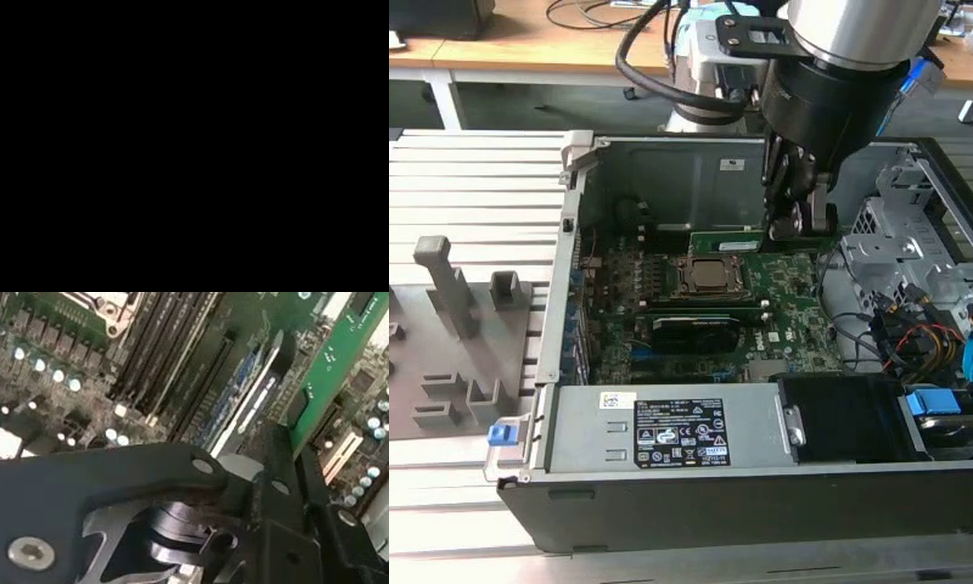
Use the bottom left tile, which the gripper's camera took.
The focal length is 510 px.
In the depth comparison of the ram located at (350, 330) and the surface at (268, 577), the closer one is the surface at (268, 577).
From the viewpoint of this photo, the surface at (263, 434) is 158 mm away.
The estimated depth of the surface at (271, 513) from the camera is 110 mm.
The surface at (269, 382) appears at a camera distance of 266 mm.
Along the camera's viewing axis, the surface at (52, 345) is 360 mm out.
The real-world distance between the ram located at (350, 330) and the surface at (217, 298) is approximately 177 mm.
